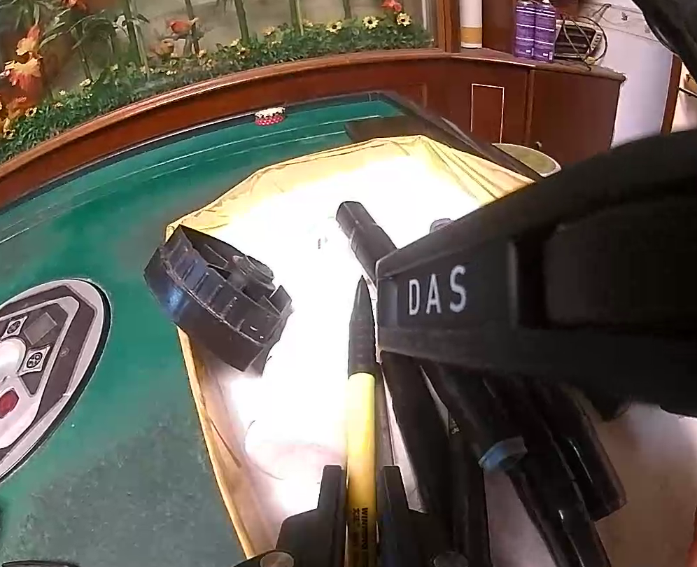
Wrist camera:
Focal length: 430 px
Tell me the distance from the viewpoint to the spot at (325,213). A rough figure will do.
26 centimeters
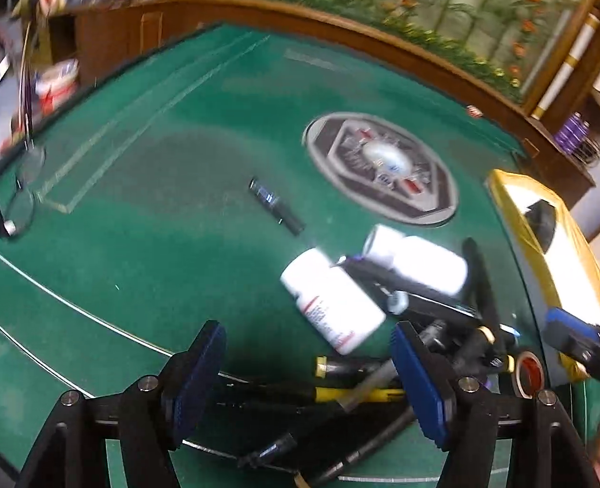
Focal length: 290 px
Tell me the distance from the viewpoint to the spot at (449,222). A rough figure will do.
27 centimeters
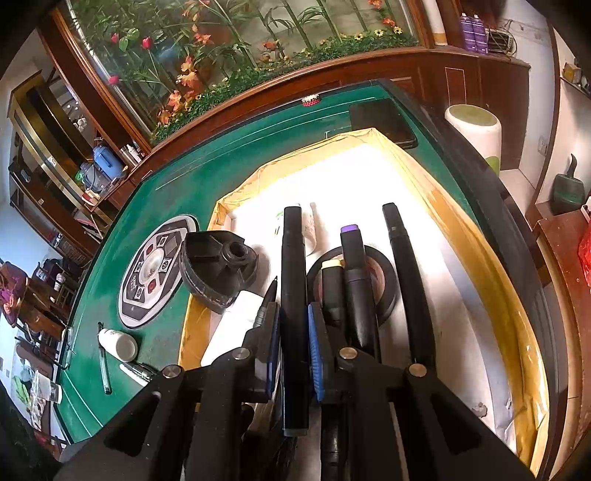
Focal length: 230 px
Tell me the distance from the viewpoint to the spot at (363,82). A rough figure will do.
39 centimeters
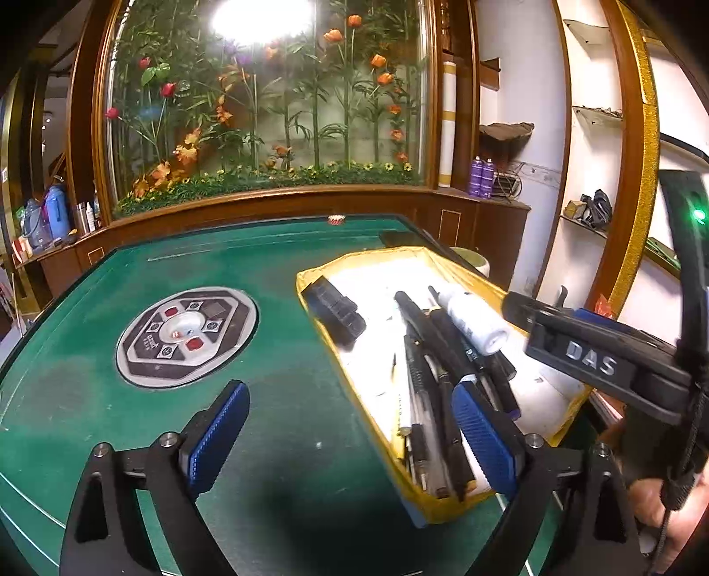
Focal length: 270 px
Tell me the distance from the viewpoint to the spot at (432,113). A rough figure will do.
110 centimeters
